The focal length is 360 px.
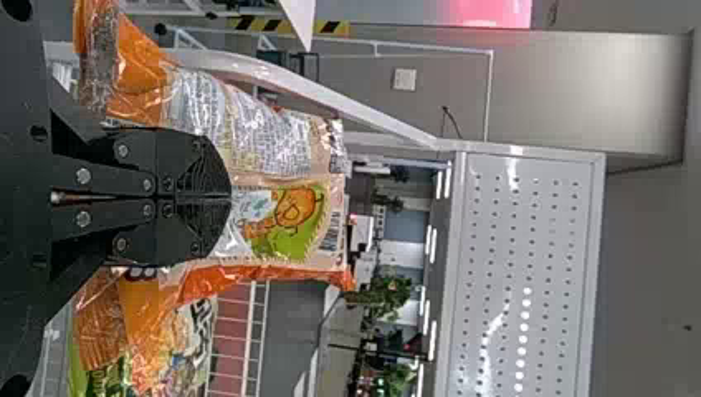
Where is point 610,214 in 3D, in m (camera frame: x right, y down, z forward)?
(1.841, 0.121, 2.510)

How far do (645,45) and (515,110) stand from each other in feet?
2.582

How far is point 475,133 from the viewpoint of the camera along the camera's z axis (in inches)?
82.38

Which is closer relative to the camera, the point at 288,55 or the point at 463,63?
the point at 288,55

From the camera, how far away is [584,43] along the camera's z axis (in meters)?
2.041

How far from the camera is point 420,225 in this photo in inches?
386.42

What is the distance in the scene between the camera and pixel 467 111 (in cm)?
210.4

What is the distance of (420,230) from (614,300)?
7.440 meters

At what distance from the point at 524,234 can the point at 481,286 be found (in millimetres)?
91

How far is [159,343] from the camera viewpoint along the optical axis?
35.1cm

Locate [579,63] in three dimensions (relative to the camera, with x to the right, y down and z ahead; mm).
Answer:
(1312, -765, 2034)

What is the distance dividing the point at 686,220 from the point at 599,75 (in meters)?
0.903

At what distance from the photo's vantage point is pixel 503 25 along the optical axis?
2162 mm

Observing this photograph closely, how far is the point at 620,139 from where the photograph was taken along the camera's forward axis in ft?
6.474

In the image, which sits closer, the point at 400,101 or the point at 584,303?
the point at 584,303

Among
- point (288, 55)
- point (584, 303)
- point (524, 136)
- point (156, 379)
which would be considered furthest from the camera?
point (524, 136)

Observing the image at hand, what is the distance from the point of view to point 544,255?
1.557 ft

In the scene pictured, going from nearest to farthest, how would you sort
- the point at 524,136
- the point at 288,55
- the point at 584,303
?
the point at 584,303, the point at 288,55, the point at 524,136

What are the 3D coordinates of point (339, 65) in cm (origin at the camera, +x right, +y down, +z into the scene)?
(-6.8, -81.9, 222.4)

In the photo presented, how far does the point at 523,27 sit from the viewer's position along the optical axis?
2152 millimetres

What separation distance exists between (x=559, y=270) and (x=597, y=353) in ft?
8.779

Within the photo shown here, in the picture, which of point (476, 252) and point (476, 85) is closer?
point (476, 252)

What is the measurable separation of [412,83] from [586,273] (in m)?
1.840
